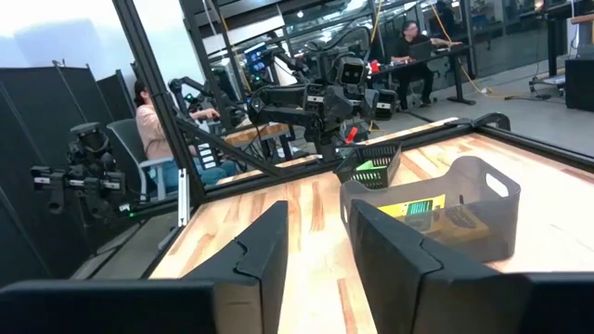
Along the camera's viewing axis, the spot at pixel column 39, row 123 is 101.6 inches out.
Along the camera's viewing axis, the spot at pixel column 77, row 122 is 116.1 inches out.
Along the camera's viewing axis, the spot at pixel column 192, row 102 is 102.7 inches out.
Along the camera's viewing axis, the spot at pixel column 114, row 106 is 132.9 inches out.
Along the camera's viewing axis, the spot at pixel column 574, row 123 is 100.7 inches out.
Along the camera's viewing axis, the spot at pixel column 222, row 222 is 25.7 inches out.
